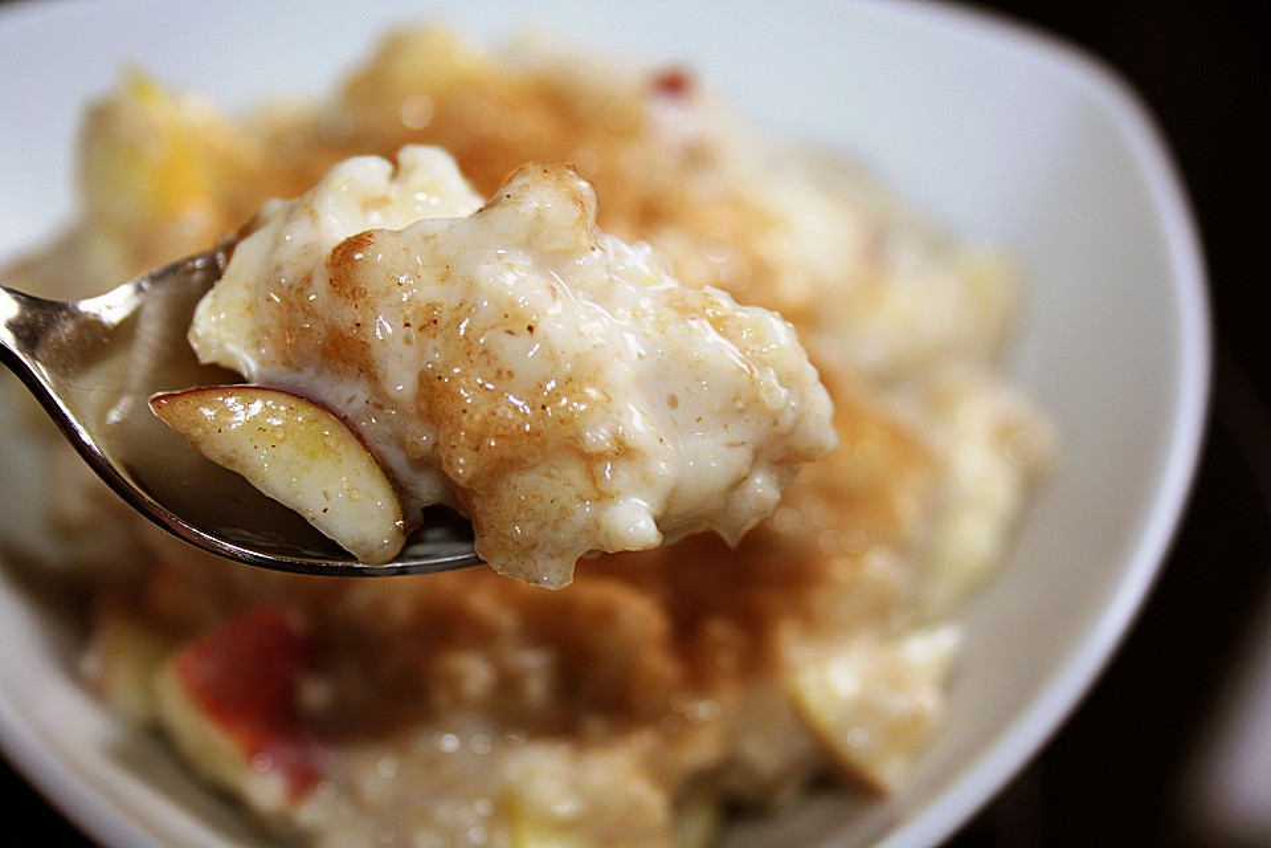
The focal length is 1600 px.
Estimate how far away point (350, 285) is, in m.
0.12
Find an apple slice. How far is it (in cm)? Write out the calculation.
Pixel: (293, 460)
Opposite edges: (160, 394), (404, 531)
Size in pixels = √((404 - 160)² + (531 - 394)²) = 280 px
Actual size ≈ 2.2 cm
Depth = focal length · actual size / size in pixels = 1600 · 2.2 / 280 = 12.6 cm
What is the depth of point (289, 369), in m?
0.13
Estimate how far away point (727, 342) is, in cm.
12.7
